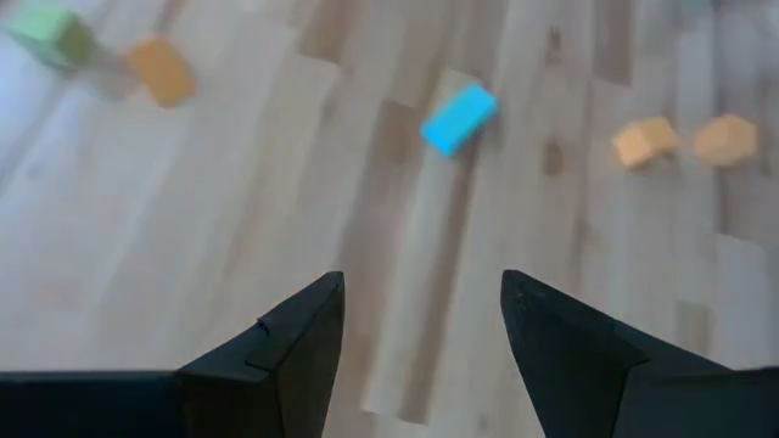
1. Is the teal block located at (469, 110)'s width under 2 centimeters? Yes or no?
no
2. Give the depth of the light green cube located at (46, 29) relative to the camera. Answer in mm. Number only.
261
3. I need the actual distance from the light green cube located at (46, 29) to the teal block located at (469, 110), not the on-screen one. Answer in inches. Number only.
11.8
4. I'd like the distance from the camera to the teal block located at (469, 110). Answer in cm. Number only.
31.4
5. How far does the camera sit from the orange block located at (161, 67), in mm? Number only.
281
